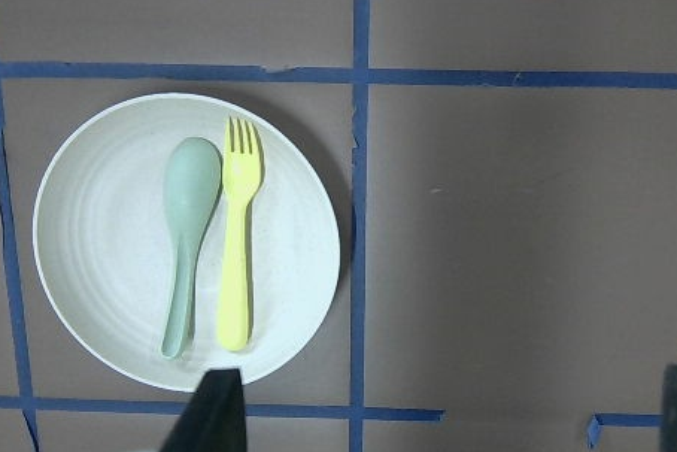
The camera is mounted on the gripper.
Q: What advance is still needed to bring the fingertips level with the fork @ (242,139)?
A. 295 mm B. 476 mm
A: A. 295 mm
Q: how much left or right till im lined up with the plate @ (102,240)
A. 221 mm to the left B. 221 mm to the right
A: A. 221 mm to the left
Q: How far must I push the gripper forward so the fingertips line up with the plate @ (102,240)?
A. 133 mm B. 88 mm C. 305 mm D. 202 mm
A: C. 305 mm
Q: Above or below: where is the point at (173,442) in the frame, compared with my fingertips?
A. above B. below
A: B. below
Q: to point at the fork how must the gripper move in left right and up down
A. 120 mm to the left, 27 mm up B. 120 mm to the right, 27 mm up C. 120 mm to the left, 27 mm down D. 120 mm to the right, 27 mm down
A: A. 120 mm to the left, 27 mm up
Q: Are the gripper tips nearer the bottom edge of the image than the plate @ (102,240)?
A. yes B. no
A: A. yes
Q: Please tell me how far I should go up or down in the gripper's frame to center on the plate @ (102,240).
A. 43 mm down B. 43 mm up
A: A. 43 mm down
